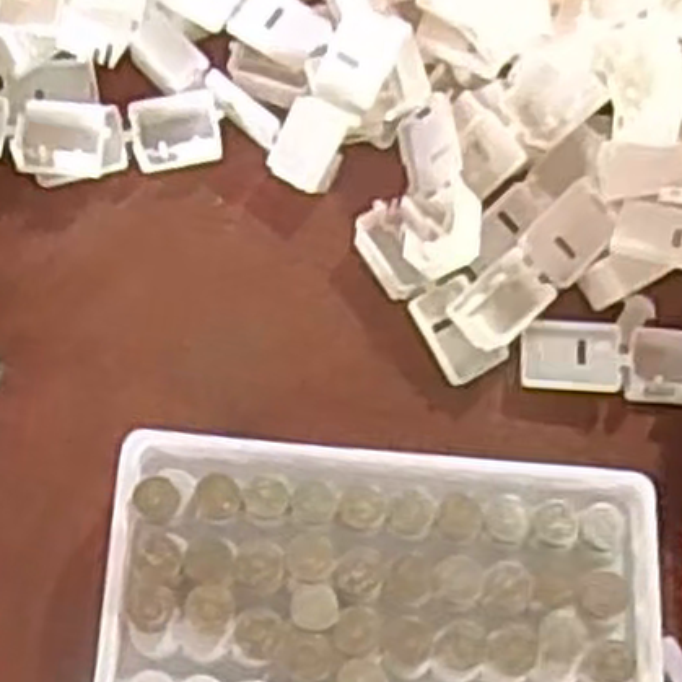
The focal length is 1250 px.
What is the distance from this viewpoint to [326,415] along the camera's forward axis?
347 mm

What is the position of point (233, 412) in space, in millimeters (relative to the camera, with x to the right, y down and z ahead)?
(-30, 20, 344)

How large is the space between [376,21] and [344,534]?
5.89 inches

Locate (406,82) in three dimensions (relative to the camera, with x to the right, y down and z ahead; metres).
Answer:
(0.019, -0.075, 0.362)

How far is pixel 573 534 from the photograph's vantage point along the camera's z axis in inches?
11.88

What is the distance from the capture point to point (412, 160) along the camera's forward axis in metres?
0.37

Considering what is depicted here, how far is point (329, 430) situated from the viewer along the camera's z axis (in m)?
0.35

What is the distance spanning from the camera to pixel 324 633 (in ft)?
0.94

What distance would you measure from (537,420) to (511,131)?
0.272 feet

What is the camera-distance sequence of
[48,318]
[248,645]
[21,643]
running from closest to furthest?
[248,645] → [21,643] → [48,318]

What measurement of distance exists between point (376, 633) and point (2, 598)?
0.327 ft

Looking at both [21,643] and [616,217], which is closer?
[21,643]

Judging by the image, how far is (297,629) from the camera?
28.8 centimetres

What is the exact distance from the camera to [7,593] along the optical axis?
1.048 ft

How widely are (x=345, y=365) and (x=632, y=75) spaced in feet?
0.36

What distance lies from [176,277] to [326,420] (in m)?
0.06

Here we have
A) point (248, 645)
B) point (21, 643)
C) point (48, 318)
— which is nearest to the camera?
point (248, 645)

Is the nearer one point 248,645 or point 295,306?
point 248,645

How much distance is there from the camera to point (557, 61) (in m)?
0.35

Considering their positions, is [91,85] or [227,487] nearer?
[227,487]

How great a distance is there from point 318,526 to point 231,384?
62 millimetres

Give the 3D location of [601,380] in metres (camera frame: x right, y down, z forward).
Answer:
(0.072, 0.011, 0.353)

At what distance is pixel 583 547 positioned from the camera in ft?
1.02
